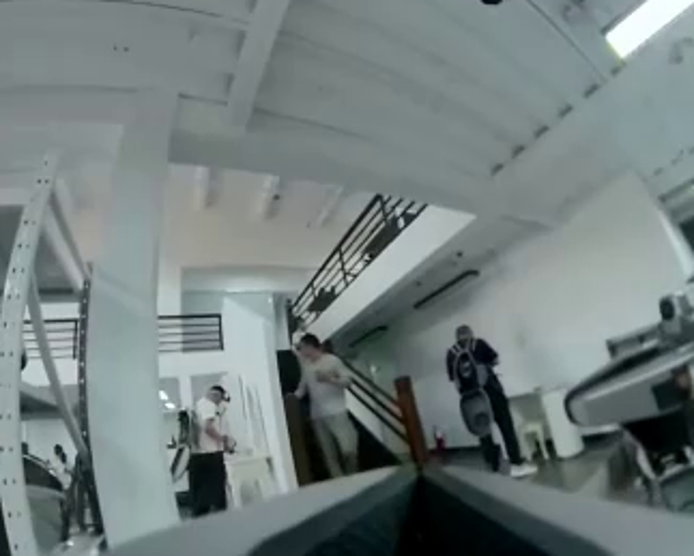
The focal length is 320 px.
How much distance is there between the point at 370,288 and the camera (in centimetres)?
431.9

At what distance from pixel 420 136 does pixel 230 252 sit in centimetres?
623.2

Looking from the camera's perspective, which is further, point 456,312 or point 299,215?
point 299,215

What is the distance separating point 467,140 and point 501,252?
2.21 meters

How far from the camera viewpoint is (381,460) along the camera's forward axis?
351.8 centimetres

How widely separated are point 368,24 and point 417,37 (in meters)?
0.28

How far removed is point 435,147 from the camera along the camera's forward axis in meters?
2.29

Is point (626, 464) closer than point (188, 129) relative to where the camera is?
No

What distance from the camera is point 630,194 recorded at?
8.651 ft

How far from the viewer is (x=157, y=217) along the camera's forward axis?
1.29 metres

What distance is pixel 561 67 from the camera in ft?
5.40

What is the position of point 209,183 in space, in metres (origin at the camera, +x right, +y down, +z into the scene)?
(-2.938, -2.026, 6.767)

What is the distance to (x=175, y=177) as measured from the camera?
6.66 m

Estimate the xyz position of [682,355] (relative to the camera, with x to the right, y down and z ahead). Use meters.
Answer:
(0.227, 0.048, 0.147)

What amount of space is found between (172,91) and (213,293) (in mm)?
6899

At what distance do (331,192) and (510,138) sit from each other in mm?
5504

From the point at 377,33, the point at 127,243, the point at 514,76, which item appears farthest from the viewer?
the point at 514,76

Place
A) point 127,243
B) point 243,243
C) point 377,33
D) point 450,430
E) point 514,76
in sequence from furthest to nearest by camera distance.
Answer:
point 243,243 → point 450,430 → point 514,76 → point 377,33 → point 127,243

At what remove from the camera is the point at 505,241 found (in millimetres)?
3906

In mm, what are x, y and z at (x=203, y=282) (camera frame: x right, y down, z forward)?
(-3502, 62, 7758)

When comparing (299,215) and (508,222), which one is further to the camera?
(299,215)

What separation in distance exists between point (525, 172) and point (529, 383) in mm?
2527

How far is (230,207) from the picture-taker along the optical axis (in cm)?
759.5
